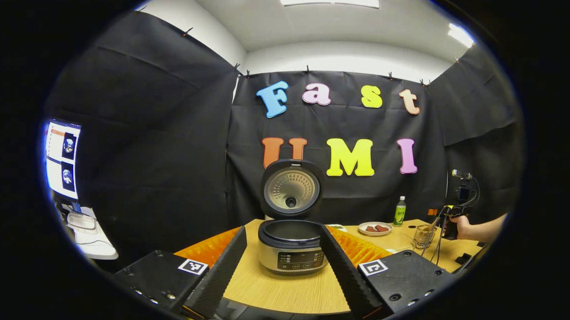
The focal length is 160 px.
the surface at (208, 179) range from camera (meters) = 0.941
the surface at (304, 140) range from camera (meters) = 1.074
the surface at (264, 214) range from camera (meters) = 1.065
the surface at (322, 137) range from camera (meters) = 1.056
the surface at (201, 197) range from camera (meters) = 0.876
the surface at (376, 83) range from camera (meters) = 0.999
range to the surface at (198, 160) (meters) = 0.875
